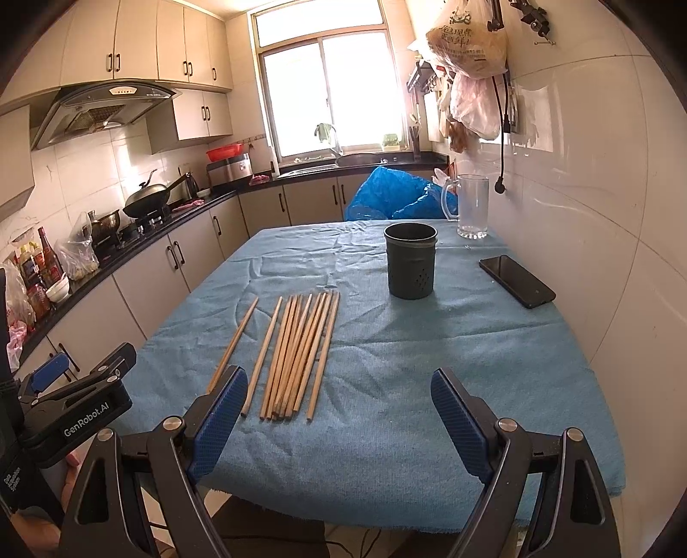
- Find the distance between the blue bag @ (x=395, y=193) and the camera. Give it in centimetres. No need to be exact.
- 94 cm, roughly.
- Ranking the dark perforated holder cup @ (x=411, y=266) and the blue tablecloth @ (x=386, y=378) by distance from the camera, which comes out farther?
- The dark perforated holder cup is further.
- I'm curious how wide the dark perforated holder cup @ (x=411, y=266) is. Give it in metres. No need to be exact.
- 0.07 m
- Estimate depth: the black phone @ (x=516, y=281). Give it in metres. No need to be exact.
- The depth is 0.39 m.
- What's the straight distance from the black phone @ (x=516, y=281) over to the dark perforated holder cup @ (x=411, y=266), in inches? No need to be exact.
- ~8 in
